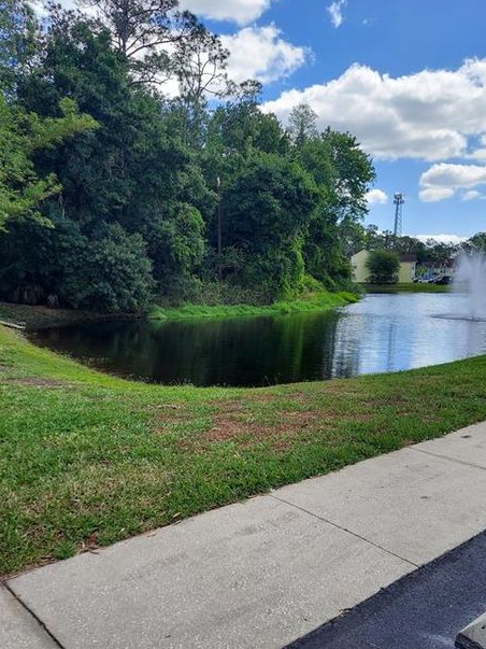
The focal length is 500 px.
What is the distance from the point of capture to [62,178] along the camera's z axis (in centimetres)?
2382

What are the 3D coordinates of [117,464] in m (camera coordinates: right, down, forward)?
(-0.89, 0.99, 3.55)

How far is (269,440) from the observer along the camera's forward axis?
427 cm

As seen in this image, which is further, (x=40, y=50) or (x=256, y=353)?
(x=40, y=50)

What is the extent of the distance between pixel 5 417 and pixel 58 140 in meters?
19.8

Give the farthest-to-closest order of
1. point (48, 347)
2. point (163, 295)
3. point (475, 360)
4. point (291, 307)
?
point (291, 307) > point (163, 295) > point (48, 347) > point (475, 360)

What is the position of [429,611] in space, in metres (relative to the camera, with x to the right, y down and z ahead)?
(0.83, 1.28, 2.17)

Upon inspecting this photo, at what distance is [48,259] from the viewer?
23.3 m

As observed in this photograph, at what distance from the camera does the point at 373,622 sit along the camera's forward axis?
2.08m

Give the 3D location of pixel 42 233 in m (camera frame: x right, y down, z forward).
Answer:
(-8.84, -4.01, 22.61)

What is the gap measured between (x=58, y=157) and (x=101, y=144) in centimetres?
205

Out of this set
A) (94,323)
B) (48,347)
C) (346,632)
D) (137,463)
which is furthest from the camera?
(94,323)

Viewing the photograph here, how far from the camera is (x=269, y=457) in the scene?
3825 mm

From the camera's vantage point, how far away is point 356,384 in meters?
7.43

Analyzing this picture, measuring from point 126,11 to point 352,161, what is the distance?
24969 mm

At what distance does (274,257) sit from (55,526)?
31608 mm

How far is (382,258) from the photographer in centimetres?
7245

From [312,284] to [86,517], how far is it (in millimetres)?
37840

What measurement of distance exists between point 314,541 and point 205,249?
29543mm

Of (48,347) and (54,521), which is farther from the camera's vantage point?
(48,347)

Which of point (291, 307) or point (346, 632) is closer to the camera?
point (346, 632)

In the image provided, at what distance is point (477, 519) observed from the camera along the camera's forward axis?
3017 millimetres

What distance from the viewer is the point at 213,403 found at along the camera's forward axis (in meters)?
6.01
